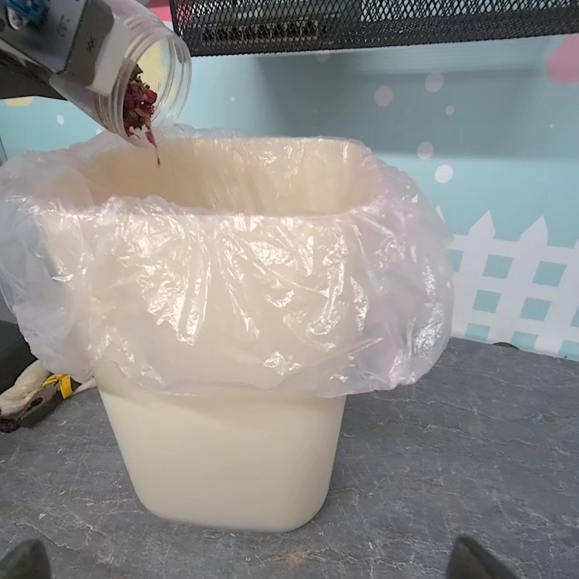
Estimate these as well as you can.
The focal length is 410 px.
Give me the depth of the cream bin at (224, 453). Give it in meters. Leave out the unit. 0.285
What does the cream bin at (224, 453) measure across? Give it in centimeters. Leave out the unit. 25.6
